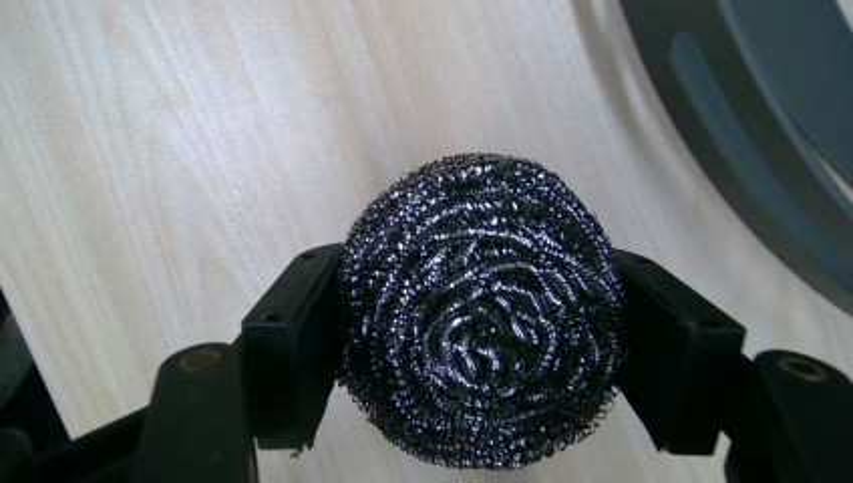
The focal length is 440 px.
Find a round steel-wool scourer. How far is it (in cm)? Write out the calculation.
Pixel: (481, 292)
Edges: (345, 311), (620, 311)
Size in the image = 620 - 345 = 275 px
Actual size ≈ 4.9 cm
Depth = focal length * actual size / size in the image = 440 * 4.9 / 275 = 7.8 cm
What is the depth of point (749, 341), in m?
0.156
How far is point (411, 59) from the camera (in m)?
0.147
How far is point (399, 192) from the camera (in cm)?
7.8
